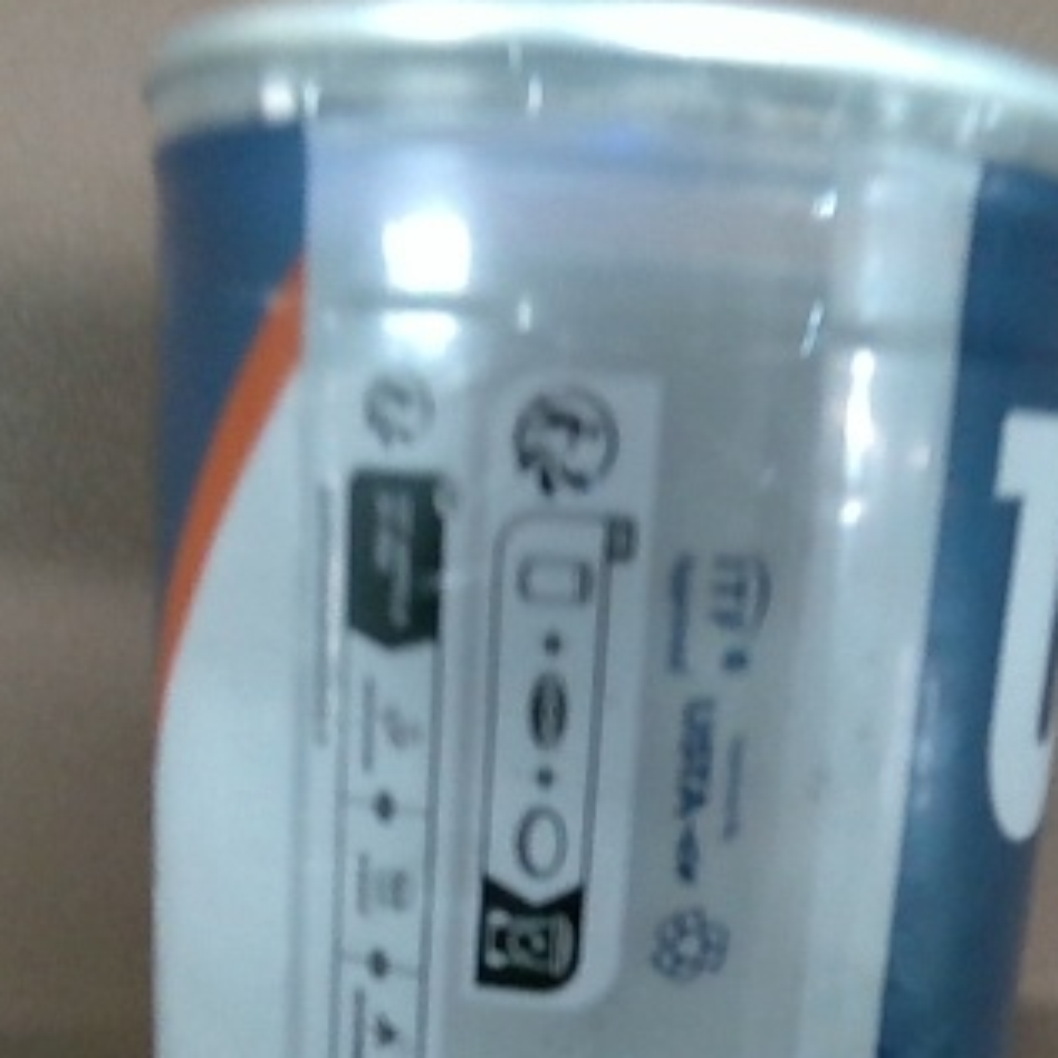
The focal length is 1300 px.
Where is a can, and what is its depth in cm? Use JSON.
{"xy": [631, 440], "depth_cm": 7.5}
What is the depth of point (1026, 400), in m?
0.082
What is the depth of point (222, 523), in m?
0.082
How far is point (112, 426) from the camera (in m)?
0.144
